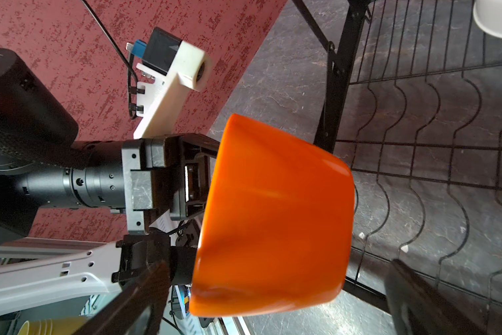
For the orange bowl, the width is 7 centimetres.
Seen from the camera, the orange bowl lies at a depth of 10 centimetres.
